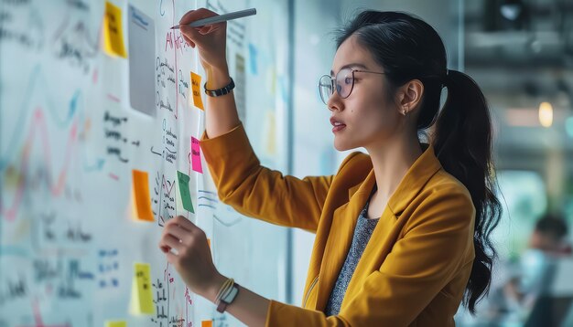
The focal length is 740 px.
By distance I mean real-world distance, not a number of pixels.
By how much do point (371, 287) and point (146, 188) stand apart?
0.50 meters

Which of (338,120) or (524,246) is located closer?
(338,120)

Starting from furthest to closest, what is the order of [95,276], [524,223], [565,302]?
[524,223]
[565,302]
[95,276]

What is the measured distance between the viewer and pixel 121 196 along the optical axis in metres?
1.41

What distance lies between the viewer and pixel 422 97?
1.66m

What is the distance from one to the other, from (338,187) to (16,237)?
2.82ft

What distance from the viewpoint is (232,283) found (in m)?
1.31

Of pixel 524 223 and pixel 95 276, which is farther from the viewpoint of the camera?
pixel 524 223

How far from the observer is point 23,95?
114cm

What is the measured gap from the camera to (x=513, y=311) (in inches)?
224

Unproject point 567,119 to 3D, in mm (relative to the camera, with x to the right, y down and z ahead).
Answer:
(2879, -454, 7551)

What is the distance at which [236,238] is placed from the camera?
2184 millimetres

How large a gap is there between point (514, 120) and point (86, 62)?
7235 millimetres

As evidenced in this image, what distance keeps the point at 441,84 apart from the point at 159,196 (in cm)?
70

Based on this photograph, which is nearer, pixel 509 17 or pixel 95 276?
pixel 95 276

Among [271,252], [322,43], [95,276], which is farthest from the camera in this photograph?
[322,43]

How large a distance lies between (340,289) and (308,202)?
0.30 meters

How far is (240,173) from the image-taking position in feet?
5.84

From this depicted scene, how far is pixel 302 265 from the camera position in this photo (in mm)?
2898

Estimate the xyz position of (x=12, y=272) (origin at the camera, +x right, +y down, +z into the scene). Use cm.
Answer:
(-41, 16, 111)

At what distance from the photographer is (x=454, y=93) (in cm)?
173

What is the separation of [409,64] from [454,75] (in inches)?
5.7

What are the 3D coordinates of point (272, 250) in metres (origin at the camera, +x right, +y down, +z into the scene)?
(-0.05, 0.30, 2.56)
